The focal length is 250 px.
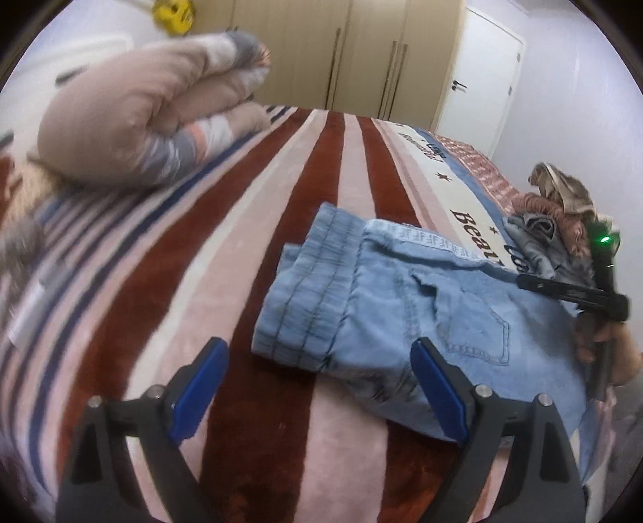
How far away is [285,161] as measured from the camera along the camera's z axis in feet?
1.57

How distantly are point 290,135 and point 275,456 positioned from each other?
0.72m

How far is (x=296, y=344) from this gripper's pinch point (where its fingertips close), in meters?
0.03

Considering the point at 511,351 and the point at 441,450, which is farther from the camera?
the point at 511,351

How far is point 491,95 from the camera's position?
1613mm

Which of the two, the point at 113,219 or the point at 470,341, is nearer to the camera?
the point at 470,341

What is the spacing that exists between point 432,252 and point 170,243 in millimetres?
312

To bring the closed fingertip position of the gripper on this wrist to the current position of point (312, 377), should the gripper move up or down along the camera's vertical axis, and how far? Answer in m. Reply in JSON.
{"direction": "down", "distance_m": 0.046}

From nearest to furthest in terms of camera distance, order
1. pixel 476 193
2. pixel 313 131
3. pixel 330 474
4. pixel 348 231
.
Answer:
pixel 330 474
pixel 348 231
pixel 476 193
pixel 313 131

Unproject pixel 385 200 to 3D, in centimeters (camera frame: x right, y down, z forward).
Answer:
(11.1, -11.9, 39.5)

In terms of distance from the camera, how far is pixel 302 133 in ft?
2.14

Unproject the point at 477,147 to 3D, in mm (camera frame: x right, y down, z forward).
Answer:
(1787, -1407, 2111)

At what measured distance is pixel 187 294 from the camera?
0.22 m

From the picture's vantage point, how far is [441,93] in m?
1.39

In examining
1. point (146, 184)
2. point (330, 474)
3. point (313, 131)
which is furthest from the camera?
point (313, 131)

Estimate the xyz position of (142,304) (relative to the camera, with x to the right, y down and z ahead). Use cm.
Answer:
(-17.8, 3.3, 19.8)

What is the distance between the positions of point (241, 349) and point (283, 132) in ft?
2.21

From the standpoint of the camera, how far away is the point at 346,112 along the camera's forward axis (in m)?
1.61

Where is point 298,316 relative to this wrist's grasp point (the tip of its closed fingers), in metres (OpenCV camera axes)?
(-0.014, -0.005, 0.031)

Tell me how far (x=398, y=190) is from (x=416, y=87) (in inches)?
66.36

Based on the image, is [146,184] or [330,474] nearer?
[330,474]

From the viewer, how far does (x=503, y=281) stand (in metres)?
0.26

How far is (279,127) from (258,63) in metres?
0.24

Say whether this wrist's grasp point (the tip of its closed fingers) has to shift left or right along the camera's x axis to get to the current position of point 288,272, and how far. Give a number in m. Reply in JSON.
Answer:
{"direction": "left", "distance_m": 0.024}

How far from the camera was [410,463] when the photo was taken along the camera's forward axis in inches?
5.16

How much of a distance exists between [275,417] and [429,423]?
4.28 inches

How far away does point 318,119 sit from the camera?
2.704ft
